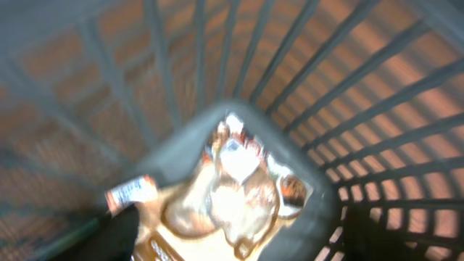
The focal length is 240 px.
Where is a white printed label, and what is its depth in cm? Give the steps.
Pixel: (239, 159)
Edge pixels: (223, 149), (252, 172)
Size in pixels = sqrt((252 - 223)**2 + (172 - 149)**2) = 37 px
True size ~ 5.0 cm
Distance = focal length * true size / size in pixels = 240 * 5.0 / 37 = 32.4 cm
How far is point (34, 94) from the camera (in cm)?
11.7
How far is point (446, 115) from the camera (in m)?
0.168
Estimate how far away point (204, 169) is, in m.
0.285
